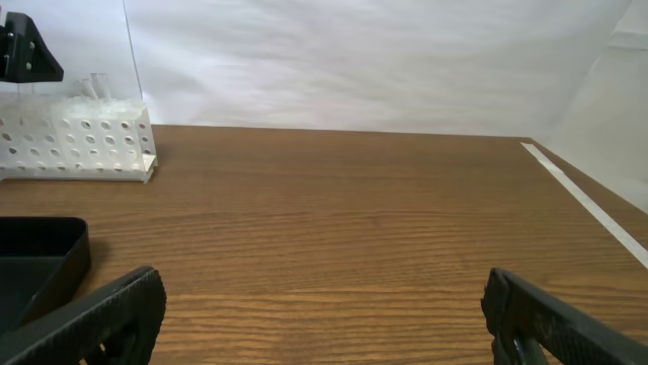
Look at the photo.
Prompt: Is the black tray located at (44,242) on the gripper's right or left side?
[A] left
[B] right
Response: A

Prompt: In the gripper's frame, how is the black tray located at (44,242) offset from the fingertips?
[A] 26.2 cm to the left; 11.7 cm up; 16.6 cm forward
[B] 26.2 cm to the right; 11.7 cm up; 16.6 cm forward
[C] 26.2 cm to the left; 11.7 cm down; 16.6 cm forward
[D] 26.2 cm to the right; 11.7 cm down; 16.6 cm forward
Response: C

